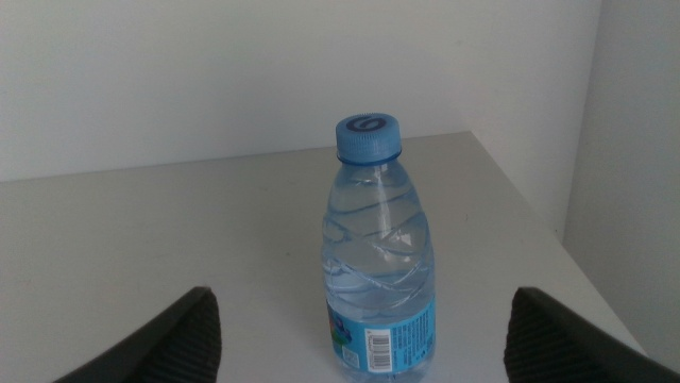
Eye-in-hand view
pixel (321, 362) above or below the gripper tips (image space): below
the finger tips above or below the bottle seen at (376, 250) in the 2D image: below
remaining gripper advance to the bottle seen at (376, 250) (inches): 5
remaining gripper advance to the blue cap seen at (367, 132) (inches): 5
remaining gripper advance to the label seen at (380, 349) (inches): 5
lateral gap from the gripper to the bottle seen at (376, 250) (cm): 1 right
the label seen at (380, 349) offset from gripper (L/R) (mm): 16 right
